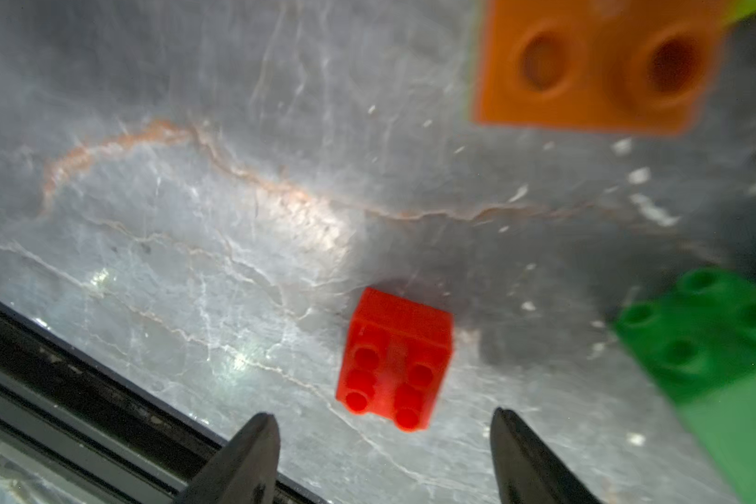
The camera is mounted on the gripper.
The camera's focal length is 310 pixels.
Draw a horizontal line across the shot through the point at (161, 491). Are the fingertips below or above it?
above

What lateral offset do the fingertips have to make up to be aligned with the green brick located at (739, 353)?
right: 7.6 cm

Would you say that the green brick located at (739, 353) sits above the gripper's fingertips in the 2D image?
yes

